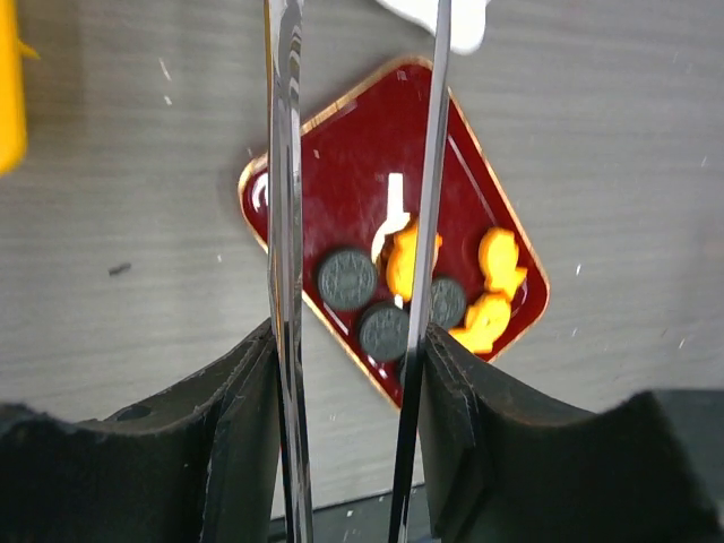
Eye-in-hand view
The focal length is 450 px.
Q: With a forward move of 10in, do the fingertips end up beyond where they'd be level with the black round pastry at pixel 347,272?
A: yes
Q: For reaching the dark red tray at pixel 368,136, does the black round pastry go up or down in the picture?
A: up
